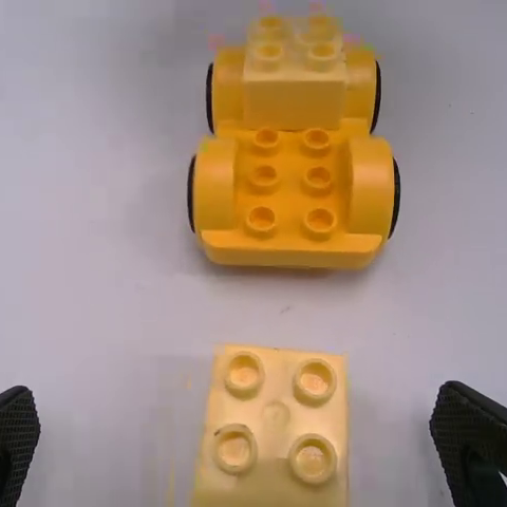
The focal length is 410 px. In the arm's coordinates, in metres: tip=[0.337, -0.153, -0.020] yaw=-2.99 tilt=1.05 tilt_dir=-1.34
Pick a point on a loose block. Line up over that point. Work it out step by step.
Loose block: at (275, 428)
Going straight down, the gripper lands at: (236, 407)
Error right in the picture ≈ 0.009 m
Error up in the picture ≈ -0.005 m
Picture right, in the arm's axes = (cos(yaw), sin(yaw)) = (cos(-2.99), sin(-2.99)) = (-0.989, -0.151)
Picture up, in the arm's axes = (-sin(yaw), cos(yaw)) = (0.151, -0.989)
Move = error right × picture right + error up × picture up = 0.009 × (-0.989, -0.151) + (-0.005) × (0.151, -0.989) = (-0.010, 0.004) m
Goal = tip + move = (0.337, -0.153) + (-0.010, 0.004) = (0.327, -0.149) m
Distance to move = √((-0.010)² + 0.004²) = 0.011 m
Lined up already (within 0.02 m)? 0.011 < 0.02, so yes
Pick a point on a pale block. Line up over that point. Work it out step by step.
Pale block: at (293, 89)
Going straight down, the gripper lands at: (236, 407)
Error right in the picture ≈ 0.021 m
Error up in the picture ≈ 0.090 m
Picture right, in the arm's axes = (cos(yaw), sin(yaw)) = (cos(-2.99), sin(-2.99)) = (-0.989, -0.151)
Picture up, in the arm's axes = (-sin(yaw), cos(yaw)) = (0.151, -0.989)
Move = error right × picture right + error up × picture up = 0.021 × (-0.989, -0.151) + 0.090 × (0.151, -0.989) = (-0.007, -0.092) m
Goal = tip + move = (0.337, -0.153) + (-0.007, -0.092) = (0.330, -0.245) m
Distance to move = √((-0.007)² + (-0.092)²) = 0.092 m
Lined up already (within 0.02 m)? 0.092 ≥ 0.02, so no
